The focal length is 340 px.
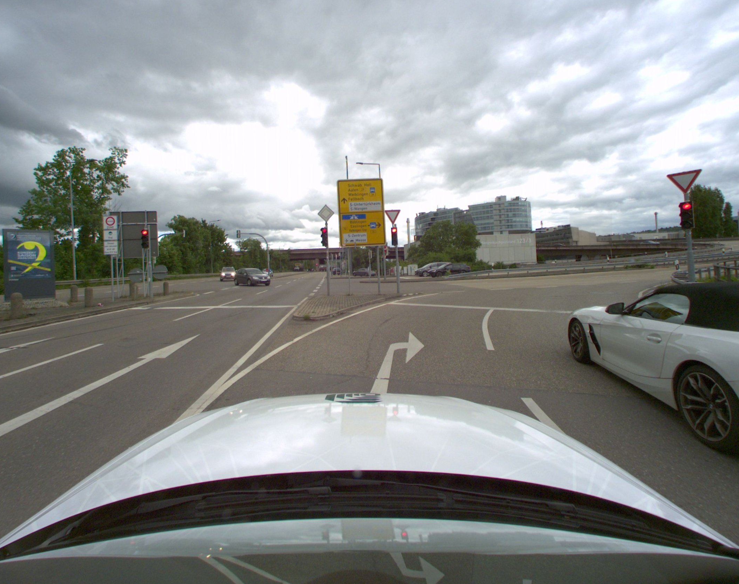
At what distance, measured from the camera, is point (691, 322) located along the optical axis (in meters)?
3.41

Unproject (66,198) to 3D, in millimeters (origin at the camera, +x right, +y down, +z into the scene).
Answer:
(-27914, -8448, 28736)

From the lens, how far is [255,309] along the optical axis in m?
12.3

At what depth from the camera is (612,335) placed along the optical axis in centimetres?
446

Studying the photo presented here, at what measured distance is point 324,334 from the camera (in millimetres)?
7688

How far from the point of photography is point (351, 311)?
11282mm

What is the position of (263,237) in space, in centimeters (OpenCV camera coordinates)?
(-1454, -730, 4489)

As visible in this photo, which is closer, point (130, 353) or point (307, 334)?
point (130, 353)

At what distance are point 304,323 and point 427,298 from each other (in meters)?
7.33

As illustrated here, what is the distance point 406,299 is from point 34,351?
38.1ft

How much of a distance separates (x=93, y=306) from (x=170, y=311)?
128 inches

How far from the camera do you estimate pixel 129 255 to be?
16.4 metres

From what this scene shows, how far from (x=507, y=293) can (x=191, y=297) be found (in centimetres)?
1601

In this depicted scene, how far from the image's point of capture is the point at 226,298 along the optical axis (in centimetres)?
1659

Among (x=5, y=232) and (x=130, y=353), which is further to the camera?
(x=5, y=232)

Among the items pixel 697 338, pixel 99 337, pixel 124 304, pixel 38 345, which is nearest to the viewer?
pixel 697 338

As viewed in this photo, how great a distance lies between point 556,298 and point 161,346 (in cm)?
1383

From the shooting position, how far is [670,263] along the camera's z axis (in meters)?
36.4

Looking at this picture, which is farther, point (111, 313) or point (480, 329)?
point (111, 313)

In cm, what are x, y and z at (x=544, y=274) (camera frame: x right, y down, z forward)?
(1570, -162, 3174)

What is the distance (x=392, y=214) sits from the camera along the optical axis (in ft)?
56.4

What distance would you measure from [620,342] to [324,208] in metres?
14.0

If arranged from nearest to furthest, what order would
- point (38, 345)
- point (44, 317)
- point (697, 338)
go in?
1. point (697, 338)
2. point (38, 345)
3. point (44, 317)
